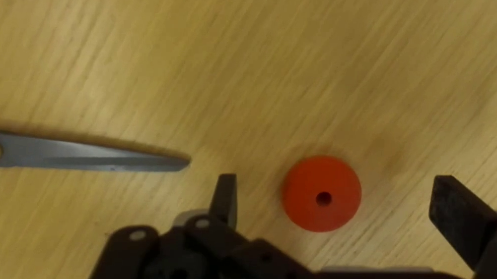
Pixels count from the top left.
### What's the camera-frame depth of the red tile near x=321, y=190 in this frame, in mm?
About 165 millimeters from the camera.

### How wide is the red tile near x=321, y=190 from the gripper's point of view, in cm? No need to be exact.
Maybe 4 centimeters.

